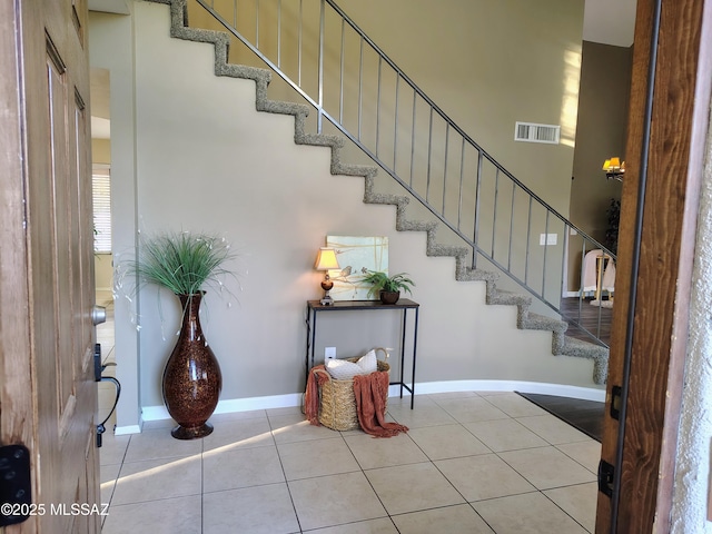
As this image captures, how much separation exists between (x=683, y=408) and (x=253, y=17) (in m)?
4.38

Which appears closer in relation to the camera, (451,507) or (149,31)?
(451,507)

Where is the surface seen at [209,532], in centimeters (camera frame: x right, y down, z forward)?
(-65, 118, 196)

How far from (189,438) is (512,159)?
13.6 feet

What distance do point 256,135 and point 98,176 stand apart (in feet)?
18.4

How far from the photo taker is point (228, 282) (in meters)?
3.09

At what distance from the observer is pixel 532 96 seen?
4867 millimetres

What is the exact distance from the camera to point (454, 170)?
4699 millimetres

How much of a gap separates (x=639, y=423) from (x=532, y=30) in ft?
16.9

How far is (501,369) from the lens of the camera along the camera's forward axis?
3775 millimetres

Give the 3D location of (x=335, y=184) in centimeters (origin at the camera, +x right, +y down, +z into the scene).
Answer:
(-15, -61, 324)

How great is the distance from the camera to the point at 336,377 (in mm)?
3039

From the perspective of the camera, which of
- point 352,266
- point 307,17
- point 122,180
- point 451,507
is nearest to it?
point 451,507

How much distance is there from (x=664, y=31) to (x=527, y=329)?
3369mm

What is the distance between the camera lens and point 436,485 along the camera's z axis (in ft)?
7.77

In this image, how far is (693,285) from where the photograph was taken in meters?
0.64

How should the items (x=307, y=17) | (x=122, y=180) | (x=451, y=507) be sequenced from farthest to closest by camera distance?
(x=307, y=17), (x=122, y=180), (x=451, y=507)

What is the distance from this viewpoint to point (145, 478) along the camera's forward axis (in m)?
2.36

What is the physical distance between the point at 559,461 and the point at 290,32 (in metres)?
4.06

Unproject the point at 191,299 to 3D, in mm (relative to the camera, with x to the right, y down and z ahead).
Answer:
(-1020, 204, 2746)

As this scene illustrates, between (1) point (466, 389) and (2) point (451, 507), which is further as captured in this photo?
(1) point (466, 389)

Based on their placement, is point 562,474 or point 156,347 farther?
point 156,347

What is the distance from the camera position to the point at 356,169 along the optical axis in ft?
10.6
